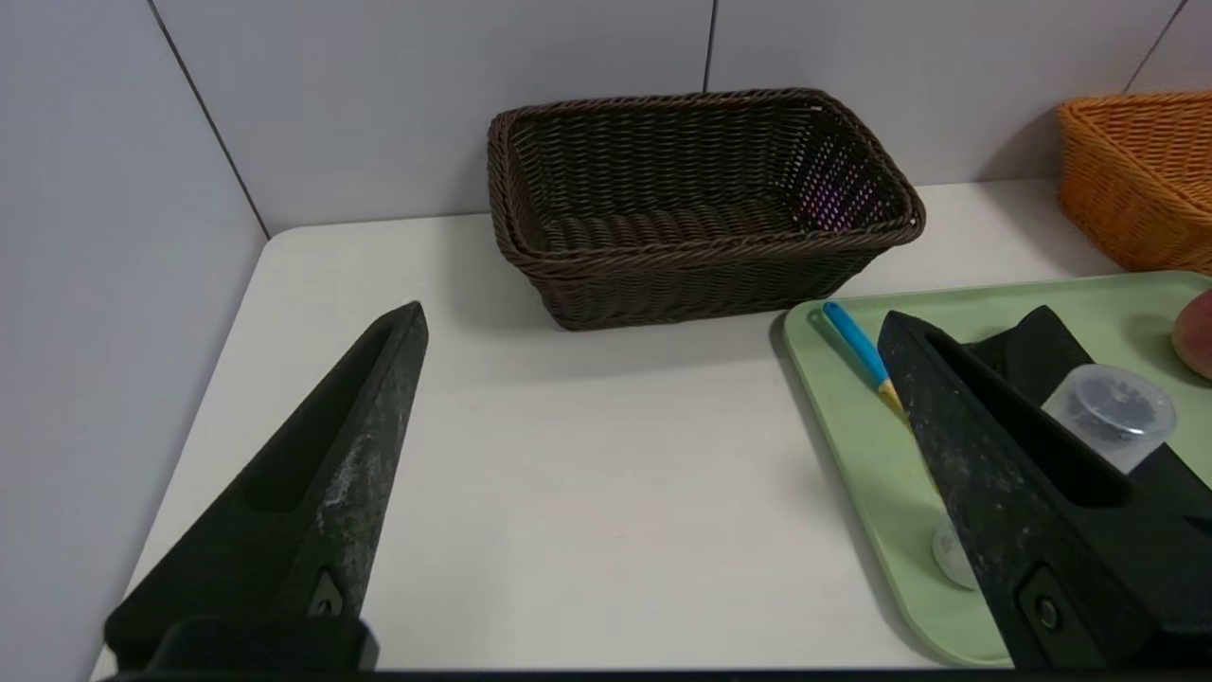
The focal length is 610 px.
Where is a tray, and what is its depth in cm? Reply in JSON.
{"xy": [1117, 309], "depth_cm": 48.9}
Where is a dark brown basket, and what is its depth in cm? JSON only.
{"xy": [692, 206], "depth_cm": 56.7}
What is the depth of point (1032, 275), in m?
0.52
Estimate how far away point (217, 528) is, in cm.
7.0
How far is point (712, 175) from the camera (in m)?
0.55
